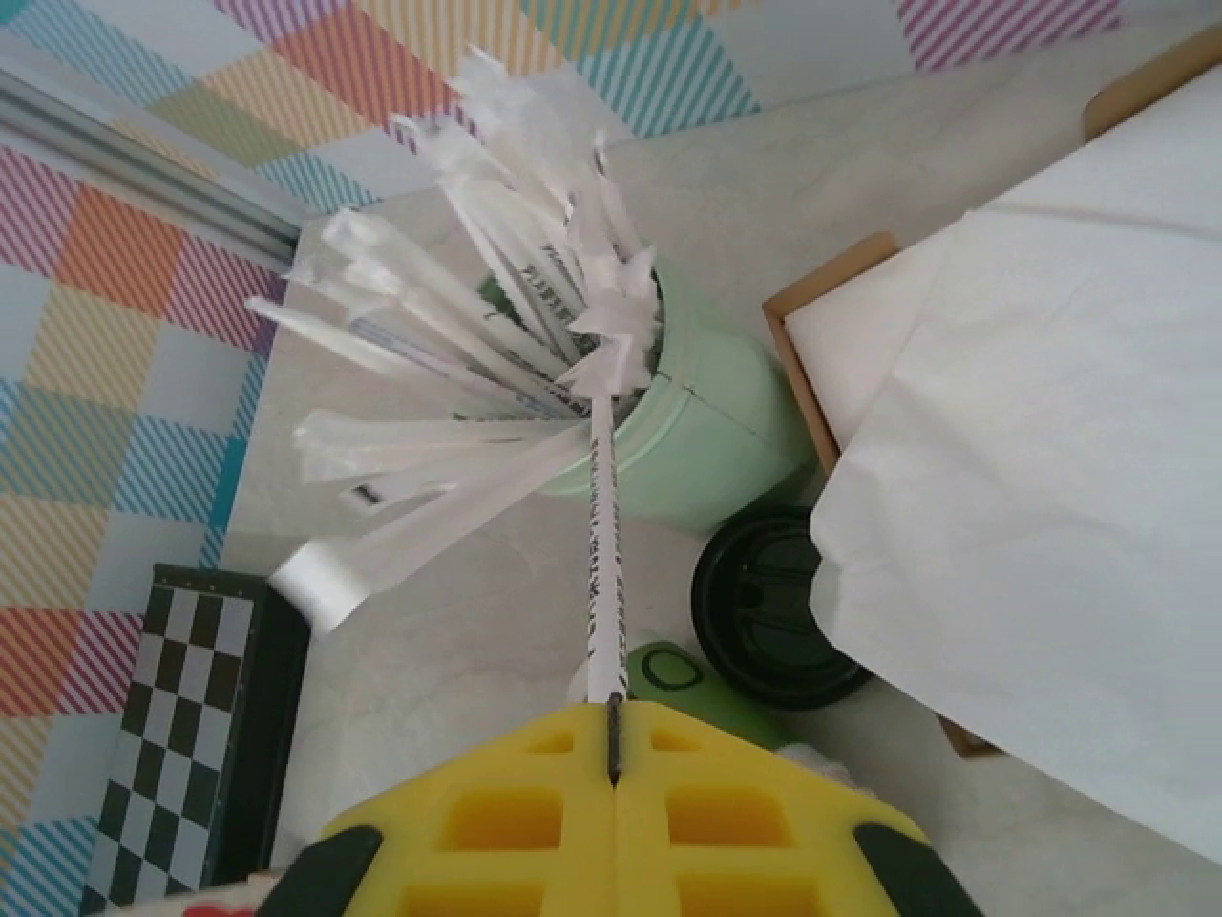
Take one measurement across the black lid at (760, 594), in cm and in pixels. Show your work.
True size ~ 8.8 cm
Endpoints: (733, 519), (802, 708)
Size in the image = sqrt((802 - 733)**2 + (708 - 519)**2) = 201 px
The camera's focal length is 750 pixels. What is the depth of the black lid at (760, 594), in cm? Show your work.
Distance from the camera = focal length * true size / size in the image = 750 * 8.8 / 201 = 32.8 cm
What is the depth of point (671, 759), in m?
0.07
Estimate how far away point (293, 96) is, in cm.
51.7
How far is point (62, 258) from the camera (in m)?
0.61
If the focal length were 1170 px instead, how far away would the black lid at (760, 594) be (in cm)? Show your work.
Distance from the camera = focal length * true size / size in the image = 1170 * 8.8 / 201 = 51.2 cm
